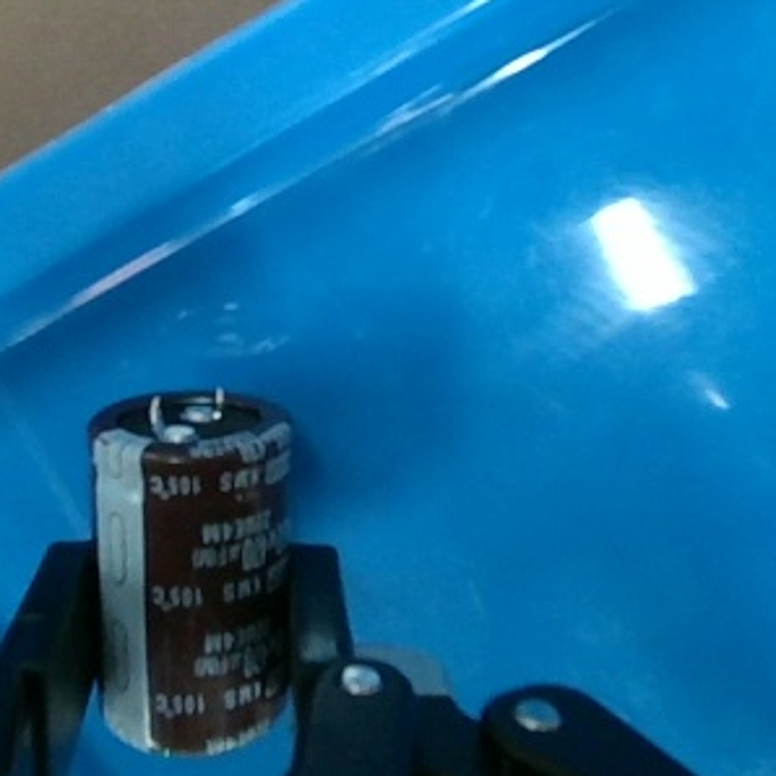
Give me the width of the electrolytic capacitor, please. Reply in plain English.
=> The breadth of the electrolytic capacitor is about 27 mm.
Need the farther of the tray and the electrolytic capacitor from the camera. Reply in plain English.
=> Between the tray and the electrolytic capacitor, the greater distance from the camera belongs to the tray.
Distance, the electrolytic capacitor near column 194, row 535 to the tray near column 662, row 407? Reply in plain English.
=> The real-world distance between the electrolytic capacitor and the tray is approximately 81 mm.
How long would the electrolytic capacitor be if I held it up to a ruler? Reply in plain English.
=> The longest side of the electrolytic capacitor is approximately 52 mm.
